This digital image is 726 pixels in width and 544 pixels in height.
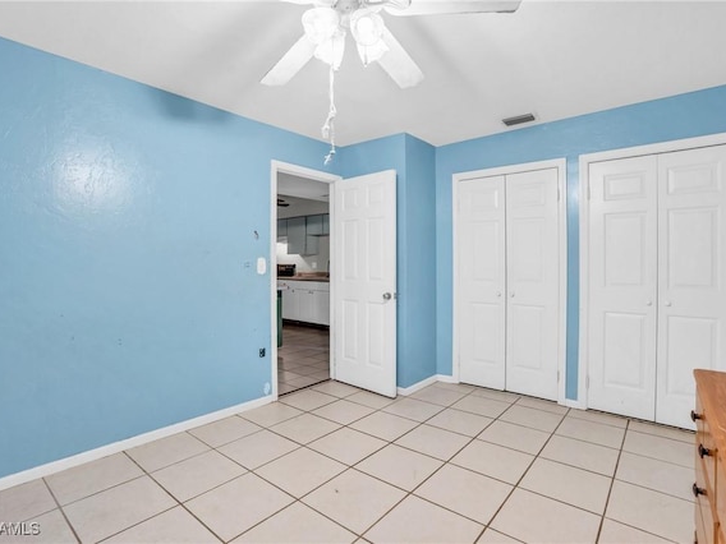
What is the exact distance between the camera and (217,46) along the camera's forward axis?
85.4 inches

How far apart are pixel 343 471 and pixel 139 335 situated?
5.35 feet

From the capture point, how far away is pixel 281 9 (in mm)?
1846

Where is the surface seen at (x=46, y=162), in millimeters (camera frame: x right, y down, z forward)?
(-1849, -638, 2197)

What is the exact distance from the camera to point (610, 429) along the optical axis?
2.81 metres

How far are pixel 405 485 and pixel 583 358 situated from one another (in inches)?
78.7

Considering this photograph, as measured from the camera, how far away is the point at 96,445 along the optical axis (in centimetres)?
238

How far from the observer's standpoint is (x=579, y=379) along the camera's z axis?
126 inches

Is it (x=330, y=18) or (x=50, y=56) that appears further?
(x=50, y=56)

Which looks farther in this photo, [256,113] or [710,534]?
[256,113]

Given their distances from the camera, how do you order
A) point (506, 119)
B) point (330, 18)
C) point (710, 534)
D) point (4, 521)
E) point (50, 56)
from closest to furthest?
point (710, 534), point (330, 18), point (4, 521), point (50, 56), point (506, 119)

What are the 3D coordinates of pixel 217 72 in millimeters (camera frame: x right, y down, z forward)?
(-940, -1295, 2443)

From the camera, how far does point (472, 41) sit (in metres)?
2.10

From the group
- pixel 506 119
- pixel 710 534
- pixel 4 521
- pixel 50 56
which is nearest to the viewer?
pixel 710 534

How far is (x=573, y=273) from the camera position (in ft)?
10.6

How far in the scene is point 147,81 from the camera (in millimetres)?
2551

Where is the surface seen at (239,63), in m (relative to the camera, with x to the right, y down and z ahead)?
(-0.76, -1.29, 2.34)

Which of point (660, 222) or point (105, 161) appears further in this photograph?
point (660, 222)

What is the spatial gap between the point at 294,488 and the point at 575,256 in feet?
9.21

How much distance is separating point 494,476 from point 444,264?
219 cm

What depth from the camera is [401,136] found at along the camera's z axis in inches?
142

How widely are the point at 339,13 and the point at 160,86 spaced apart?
1.74 metres

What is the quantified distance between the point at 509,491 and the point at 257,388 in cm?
212
